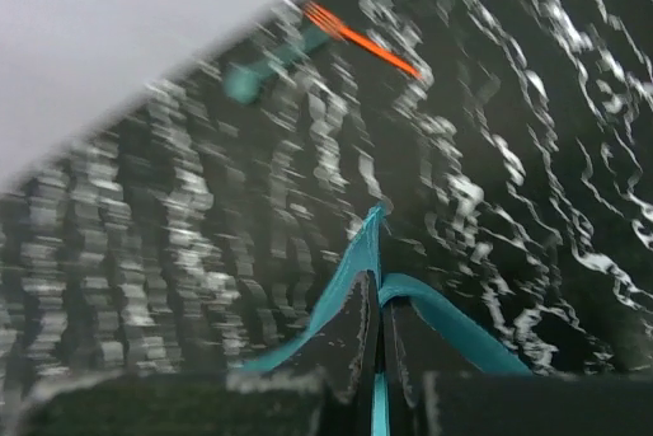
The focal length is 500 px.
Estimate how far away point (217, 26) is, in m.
0.655
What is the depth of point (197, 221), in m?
0.630
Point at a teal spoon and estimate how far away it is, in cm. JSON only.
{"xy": [244, 81], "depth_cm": 64.1}
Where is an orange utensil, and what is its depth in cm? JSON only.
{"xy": [318, 14], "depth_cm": 62.8}
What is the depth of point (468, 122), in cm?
52.0
